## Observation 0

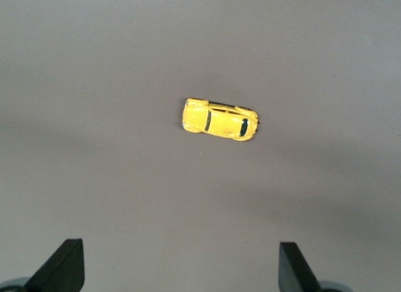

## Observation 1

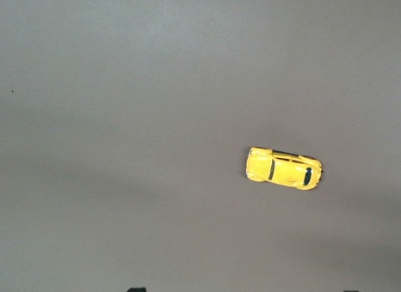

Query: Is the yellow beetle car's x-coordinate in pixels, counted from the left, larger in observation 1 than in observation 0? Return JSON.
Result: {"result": "yes"}
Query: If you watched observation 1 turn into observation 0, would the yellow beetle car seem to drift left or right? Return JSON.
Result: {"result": "left"}
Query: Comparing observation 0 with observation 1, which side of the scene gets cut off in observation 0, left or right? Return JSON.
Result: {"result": "left"}
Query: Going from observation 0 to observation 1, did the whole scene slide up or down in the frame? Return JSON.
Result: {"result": "down"}
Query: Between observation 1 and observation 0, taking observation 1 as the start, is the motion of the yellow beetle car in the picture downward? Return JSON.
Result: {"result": "no"}
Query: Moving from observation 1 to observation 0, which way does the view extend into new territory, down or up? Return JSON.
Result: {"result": "down"}
